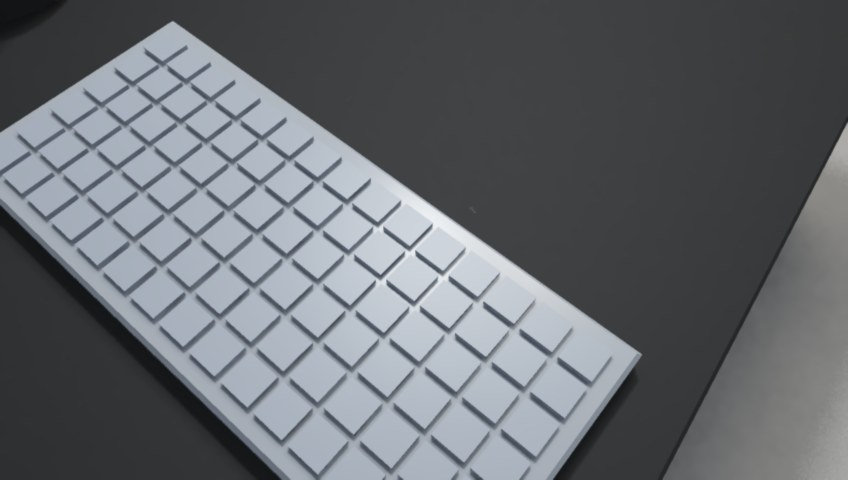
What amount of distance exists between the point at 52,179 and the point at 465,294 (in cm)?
19.8

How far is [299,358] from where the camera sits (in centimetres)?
26.9

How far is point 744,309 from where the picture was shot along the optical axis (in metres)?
0.30

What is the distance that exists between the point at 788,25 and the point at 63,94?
0.41m

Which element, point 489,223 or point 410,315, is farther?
point 489,223

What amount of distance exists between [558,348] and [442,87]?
0.538 ft

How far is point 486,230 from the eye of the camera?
1.045 ft

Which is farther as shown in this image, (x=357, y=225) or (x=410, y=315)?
(x=357, y=225)

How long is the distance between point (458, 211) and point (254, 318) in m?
0.11

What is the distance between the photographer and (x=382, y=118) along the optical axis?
353mm

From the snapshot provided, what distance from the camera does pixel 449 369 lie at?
265 mm

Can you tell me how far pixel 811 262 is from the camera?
111.5 centimetres

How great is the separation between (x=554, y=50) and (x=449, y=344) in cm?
19.8

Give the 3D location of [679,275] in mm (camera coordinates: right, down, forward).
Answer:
(118, 16, 308)

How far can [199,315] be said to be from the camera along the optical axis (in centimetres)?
27.5

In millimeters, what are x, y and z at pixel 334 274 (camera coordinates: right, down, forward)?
(-38, 15, 286)

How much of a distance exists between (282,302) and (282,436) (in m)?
0.06

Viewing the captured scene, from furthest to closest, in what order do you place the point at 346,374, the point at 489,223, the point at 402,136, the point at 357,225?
the point at 402,136 > the point at 489,223 > the point at 357,225 > the point at 346,374

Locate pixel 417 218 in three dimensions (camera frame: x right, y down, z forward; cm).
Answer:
(-0.3, -1.0, 30.1)

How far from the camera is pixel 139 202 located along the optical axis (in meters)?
0.30

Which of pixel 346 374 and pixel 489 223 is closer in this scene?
pixel 346 374

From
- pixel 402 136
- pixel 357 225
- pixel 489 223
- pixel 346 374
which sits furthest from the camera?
pixel 402 136

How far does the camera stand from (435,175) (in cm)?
33.5
